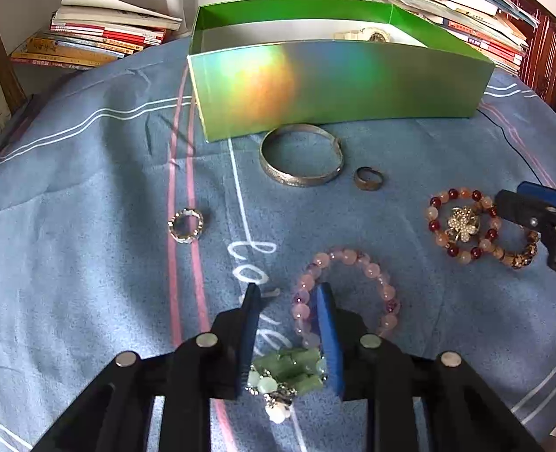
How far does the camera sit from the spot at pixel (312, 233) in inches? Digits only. 5.9
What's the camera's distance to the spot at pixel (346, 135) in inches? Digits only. 7.7
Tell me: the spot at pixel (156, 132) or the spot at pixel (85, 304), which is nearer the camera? spot at pixel (85, 304)
